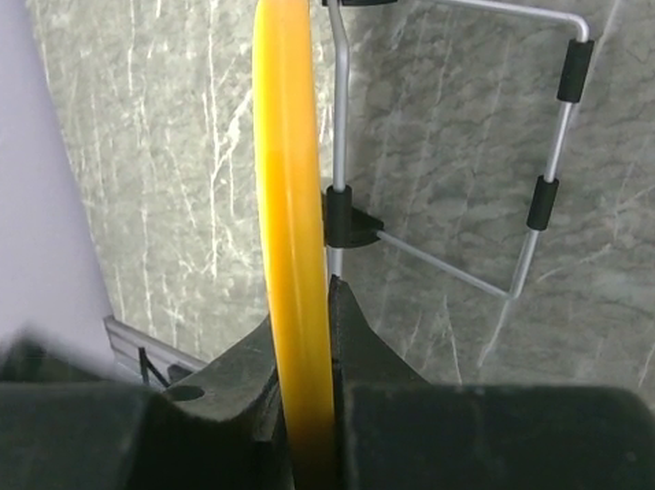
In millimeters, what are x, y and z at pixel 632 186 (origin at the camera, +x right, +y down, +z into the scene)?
(141, -27, 242)

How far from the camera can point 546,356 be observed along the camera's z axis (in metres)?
0.30

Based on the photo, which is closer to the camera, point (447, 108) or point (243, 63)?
point (447, 108)

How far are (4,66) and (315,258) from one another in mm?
776

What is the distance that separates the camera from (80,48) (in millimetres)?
598

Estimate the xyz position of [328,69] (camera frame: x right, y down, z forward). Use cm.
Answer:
(0.1, -11.4, 34.4)

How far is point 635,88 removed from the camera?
0.23m

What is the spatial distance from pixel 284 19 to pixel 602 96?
216 mm

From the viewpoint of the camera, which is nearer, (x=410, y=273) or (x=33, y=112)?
(x=410, y=273)

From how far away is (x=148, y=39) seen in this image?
0.49m

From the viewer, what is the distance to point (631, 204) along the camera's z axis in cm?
24.5

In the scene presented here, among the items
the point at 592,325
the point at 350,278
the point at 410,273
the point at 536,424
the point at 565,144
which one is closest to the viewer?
the point at 536,424

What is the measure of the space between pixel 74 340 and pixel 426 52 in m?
0.69

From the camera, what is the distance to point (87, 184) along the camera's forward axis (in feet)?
2.33

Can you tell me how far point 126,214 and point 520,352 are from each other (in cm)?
49.6

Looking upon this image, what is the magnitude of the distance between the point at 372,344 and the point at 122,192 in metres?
0.60

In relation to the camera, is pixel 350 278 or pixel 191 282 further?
pixel 191 282

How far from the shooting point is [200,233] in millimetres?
538

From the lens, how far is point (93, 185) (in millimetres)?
691

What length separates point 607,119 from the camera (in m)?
0.24

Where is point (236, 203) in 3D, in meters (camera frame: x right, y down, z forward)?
(-0.080, -0.037, 0.475)

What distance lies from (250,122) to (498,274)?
0.23 meters

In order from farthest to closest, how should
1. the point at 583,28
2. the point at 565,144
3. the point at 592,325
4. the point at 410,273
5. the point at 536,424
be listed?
the point at 410,273 > the point at 592,325 > the point at 565,144 > the point at 583,28 > the point at 536,424
